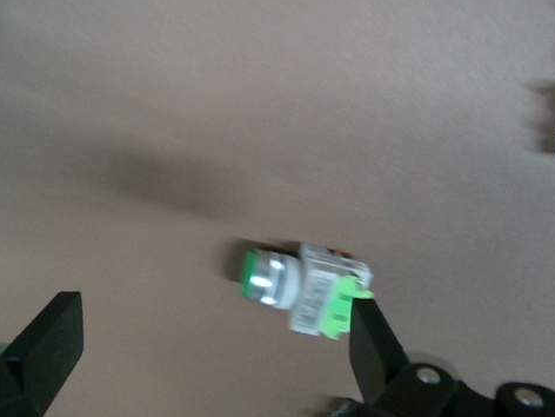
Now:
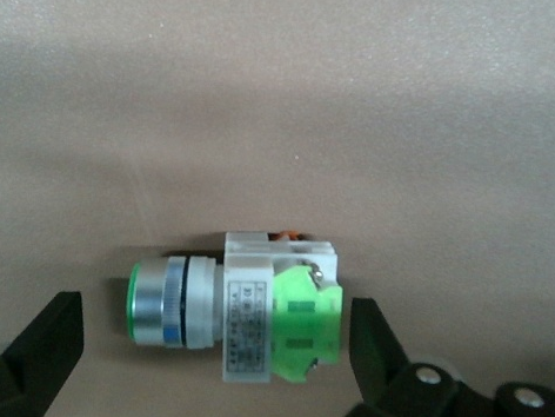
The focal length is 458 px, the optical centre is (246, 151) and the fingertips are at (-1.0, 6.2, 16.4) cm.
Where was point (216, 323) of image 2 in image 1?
[295, 296]
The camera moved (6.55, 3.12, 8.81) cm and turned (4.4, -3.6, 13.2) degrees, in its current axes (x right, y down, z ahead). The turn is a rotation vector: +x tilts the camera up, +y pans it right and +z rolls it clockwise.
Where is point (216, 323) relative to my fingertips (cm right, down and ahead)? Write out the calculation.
Match in image 1: (295, 296)
Lens distortion: small
Without the rotation = (295, 296) rotated by (-4.4, 3.6, -13.2) degrees = (363, 318)
Parallax in x = 363 - 216 = 147 px
Pixels from centre = 363 - 246 = 117 px
Depth = (focal length * move right - pixels from centre * move ahead) / parallax = (458 * 6.55 - 117 * 8.81) / 147 = (2999.9 - 1030.77) / 147 = 1969.13 / 147 = 13.4 cm
Right of the camera = (x - centre x) * depth / focal length = (216 - 246) * 13.4 / 458 = -0.9 cm
Down from the camera = (y - centre y) * depth / focal length = (323 - 151) * 13.4 / 458 = 5.0 cm
From the fingertips = (right, down, depth) - fingertips = (-0.9, 5.0, 13.4) - (-1.0, 6.2, 16.4) = (0.1, -1.2, -3.0) cm
Between the fingers? maybe
